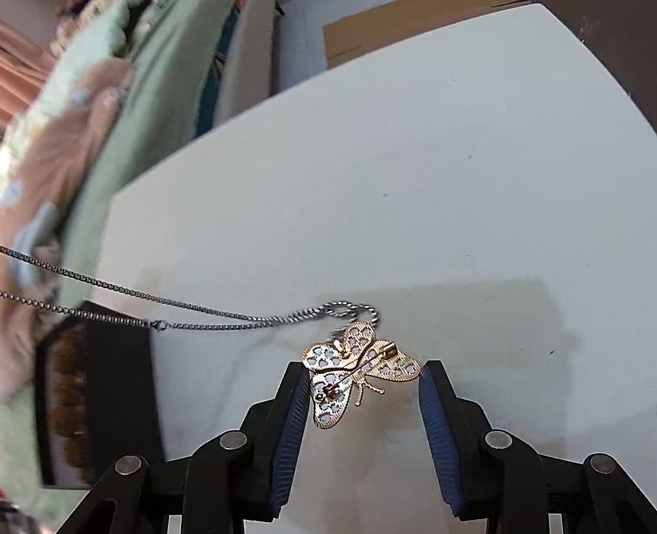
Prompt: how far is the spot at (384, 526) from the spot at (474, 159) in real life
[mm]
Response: ~179 mm

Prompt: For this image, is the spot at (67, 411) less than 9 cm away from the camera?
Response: no

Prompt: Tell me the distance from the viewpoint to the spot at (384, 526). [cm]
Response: ~12.6 cm

